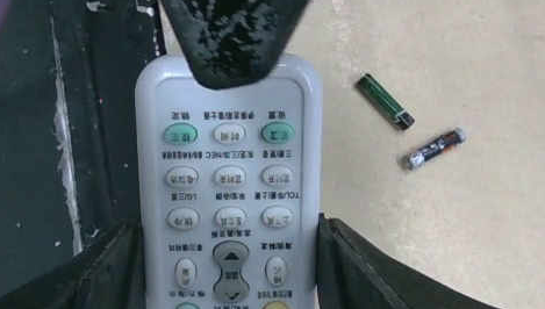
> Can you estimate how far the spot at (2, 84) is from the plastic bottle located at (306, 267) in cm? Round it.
Not visible.
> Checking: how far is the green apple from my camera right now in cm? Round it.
Green apple not visible.
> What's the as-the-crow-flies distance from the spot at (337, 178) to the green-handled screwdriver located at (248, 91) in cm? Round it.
Not visible.
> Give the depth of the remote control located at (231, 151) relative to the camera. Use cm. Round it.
Around 13 cm.
